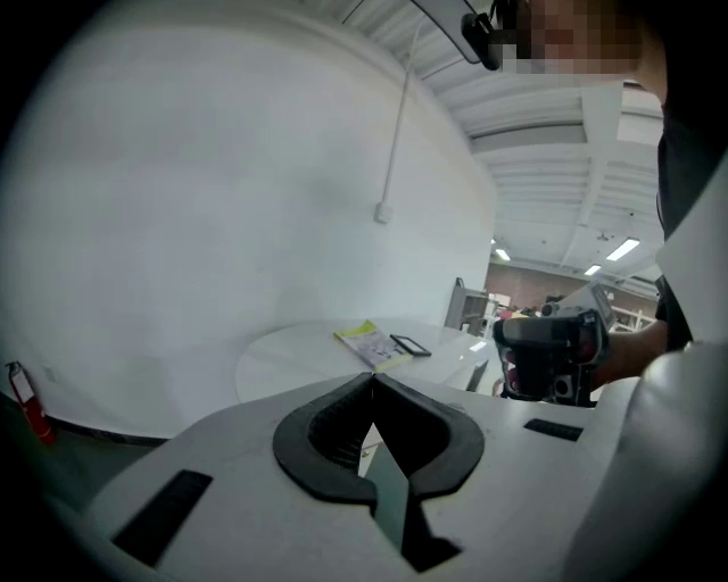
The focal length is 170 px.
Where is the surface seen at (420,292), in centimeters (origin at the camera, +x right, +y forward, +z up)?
(38.8, 122.7, -1.0)

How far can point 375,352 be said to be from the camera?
0.58 m

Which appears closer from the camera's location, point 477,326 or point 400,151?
point 400,151

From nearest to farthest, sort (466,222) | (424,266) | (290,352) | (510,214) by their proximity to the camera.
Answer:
1. (290,352)
2. (424,266)
3. (466,222)
4. (510,214)

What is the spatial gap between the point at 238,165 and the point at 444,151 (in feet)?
4.55

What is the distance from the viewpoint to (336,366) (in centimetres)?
47.9

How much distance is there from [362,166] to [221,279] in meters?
0.79

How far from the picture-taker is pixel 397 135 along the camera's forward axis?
0.80m

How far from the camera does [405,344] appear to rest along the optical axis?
674mm

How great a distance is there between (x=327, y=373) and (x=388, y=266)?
2.283 feet

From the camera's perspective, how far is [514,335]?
5.23 inches

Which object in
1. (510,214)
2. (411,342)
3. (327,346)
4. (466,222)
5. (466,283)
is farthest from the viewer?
(510,214)

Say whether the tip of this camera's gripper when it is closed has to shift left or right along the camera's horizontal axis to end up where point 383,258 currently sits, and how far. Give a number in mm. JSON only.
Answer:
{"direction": "right", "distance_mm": 85}

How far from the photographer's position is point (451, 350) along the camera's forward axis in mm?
742

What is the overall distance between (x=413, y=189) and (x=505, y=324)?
107.1 cm

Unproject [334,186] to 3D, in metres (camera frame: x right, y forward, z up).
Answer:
(-0.143, 0.688, 0.464)

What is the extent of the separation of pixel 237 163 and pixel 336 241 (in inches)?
20.03

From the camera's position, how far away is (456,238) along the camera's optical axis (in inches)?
54.76

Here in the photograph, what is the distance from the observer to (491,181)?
174.9 centimetres

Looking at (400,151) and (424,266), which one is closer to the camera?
(400,151)

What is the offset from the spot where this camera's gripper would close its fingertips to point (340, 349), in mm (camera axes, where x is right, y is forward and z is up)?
(-102, 476, -153)

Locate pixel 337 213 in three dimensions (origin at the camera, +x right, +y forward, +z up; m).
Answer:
(-0.135, 0.727, 0.352)

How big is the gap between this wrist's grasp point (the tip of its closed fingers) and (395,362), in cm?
49.1

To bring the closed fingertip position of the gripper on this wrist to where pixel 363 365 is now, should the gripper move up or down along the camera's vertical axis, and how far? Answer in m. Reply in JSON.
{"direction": "down", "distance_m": 0.180}

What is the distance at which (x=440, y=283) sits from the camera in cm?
138.0

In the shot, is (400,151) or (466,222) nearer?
(400,151)

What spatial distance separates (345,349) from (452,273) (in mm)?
1273
